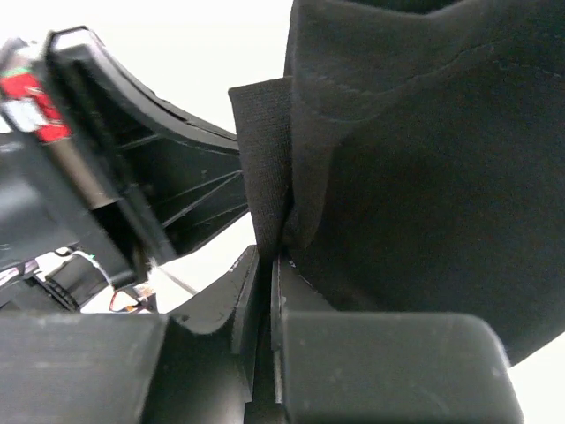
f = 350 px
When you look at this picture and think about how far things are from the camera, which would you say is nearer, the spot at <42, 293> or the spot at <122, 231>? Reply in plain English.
It looks like the spot at <122, 231> is nearer.
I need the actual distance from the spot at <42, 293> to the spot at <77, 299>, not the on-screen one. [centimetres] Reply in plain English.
That's roughly 3.8 cm.
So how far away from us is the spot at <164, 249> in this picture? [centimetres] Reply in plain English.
17.3 cm or so.
